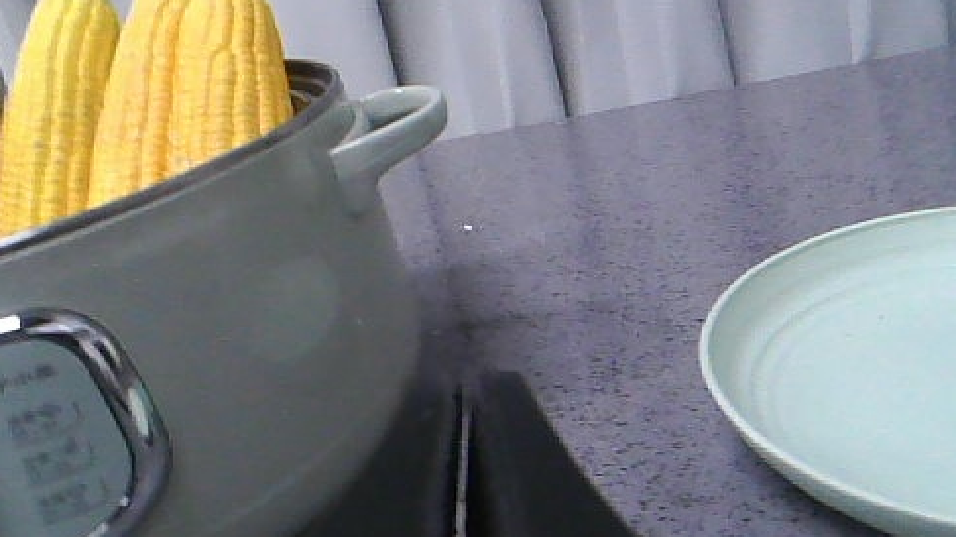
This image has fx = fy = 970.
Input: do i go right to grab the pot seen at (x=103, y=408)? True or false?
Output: false
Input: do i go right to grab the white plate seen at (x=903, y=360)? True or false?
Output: true
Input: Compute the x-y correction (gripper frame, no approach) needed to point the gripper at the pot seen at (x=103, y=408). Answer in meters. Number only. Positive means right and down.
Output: (-0.093, 0.070)
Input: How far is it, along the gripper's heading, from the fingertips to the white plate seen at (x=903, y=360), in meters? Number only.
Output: 0.193
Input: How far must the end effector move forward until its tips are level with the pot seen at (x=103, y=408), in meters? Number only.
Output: 0.119
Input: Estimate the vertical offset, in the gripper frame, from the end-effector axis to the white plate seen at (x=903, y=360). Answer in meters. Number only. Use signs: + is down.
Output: 0.101
